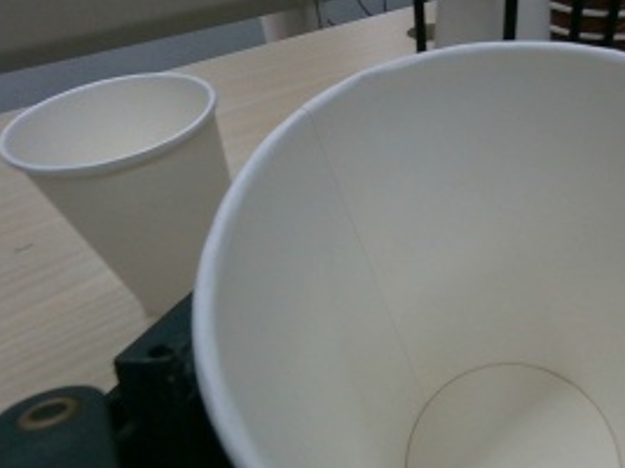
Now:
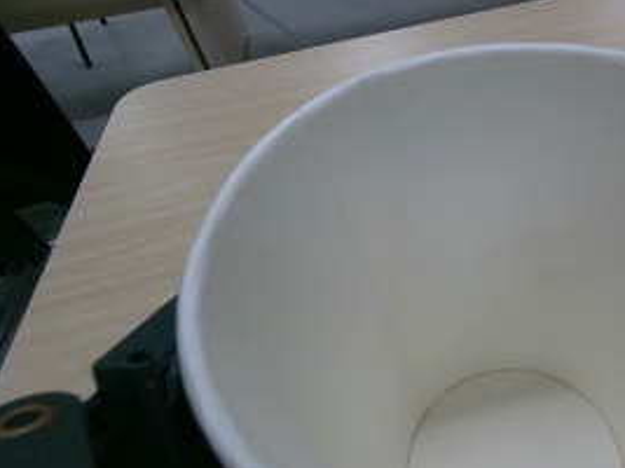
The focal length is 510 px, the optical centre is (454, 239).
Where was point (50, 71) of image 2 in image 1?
out of view
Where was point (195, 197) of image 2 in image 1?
out of view
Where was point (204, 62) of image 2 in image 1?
out of view
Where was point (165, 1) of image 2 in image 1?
out of view
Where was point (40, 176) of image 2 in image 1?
out of view
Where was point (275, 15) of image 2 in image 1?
out of view
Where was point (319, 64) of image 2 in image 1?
out of view
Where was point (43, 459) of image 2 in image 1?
on the gripper
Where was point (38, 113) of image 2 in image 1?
out of view
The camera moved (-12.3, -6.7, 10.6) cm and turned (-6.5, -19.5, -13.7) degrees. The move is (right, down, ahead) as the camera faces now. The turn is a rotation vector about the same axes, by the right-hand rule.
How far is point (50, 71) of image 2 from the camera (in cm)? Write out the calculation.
Same point in image 1: out of view, so can't triangulate
Depth by eye ≈ 187.5 cm
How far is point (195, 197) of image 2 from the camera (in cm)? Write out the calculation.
Same point in image 1: out of view, so can't triangulate
Depth by eye ≈ 25.3 cm
